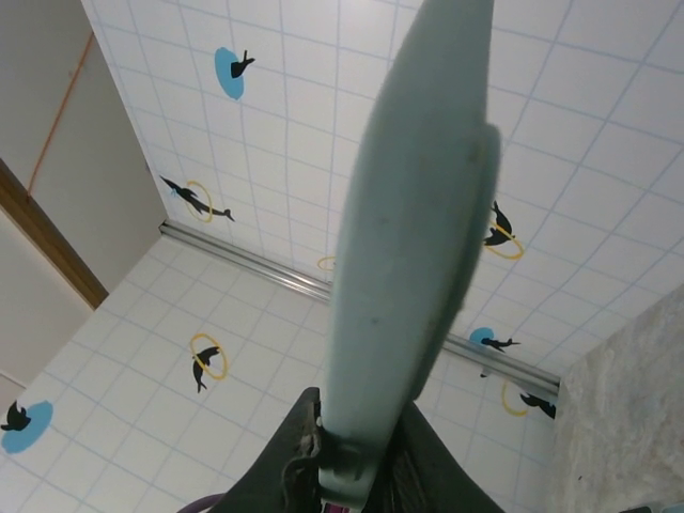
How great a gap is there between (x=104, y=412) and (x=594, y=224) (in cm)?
88.3

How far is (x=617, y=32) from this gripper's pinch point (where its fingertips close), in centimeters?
45.4

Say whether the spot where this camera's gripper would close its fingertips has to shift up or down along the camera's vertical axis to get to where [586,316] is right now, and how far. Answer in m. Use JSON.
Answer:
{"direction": "down", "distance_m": 0.064}

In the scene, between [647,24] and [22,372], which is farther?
[22,372]

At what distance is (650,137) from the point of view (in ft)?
1.439

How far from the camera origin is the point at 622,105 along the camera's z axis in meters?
0.428

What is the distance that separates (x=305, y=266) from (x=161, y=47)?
489 mm

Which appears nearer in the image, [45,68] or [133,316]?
[133,316]

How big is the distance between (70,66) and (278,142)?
1488 millimetres

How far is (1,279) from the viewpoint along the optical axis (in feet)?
5.974

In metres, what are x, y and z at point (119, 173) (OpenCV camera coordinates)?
(-1.111, -0.409, 2.034)

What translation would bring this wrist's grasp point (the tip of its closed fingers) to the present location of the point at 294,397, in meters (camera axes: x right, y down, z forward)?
(-0.104, 0.240, 0.726)

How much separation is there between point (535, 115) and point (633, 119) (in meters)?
0.095

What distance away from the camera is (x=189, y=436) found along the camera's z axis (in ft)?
2.516

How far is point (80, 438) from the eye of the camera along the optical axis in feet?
2.463

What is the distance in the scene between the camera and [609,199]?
0.512 metres

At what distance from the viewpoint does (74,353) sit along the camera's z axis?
32.99 inches

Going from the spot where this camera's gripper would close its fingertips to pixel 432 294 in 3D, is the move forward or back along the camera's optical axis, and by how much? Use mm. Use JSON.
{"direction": "back", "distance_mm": 44}

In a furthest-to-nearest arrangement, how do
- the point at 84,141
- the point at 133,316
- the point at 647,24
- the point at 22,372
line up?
1. the point at 22,372
2. the point at 84,141
3. the point at 133,316
4. the point at 647,24

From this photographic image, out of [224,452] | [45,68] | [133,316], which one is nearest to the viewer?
[224,452]

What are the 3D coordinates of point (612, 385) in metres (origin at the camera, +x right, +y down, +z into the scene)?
(0.393, 0.189, 0.610)

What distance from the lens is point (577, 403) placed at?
693 millimetres

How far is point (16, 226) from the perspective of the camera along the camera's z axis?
70.08 inches

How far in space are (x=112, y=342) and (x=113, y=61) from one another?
21.18 inches

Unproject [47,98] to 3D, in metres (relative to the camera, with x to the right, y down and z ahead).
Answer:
(-1.174, -0.623, 1.626)

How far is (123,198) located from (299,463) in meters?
2.373

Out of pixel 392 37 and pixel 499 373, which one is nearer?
pixel 392 37
